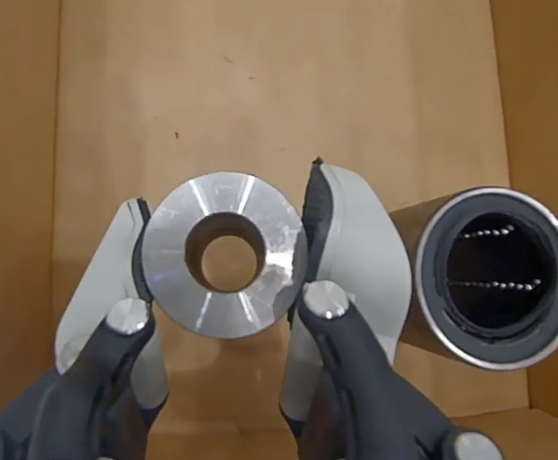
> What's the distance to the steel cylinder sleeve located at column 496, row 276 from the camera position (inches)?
5.9
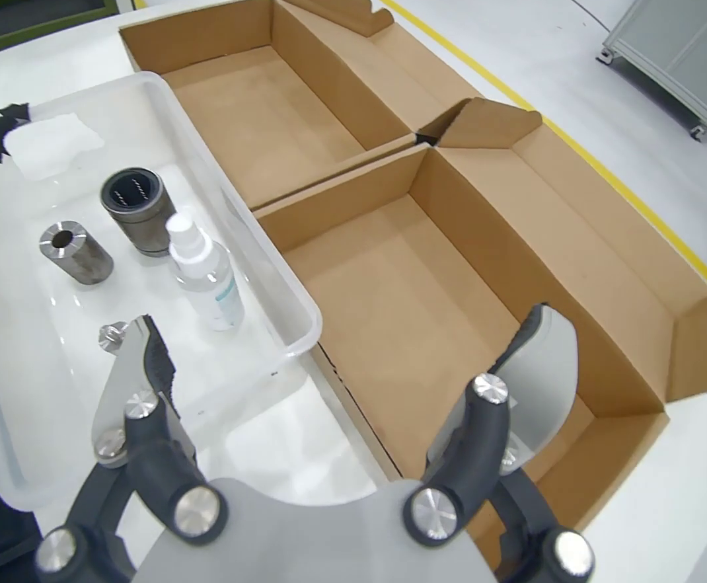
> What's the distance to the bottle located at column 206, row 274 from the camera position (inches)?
7.8
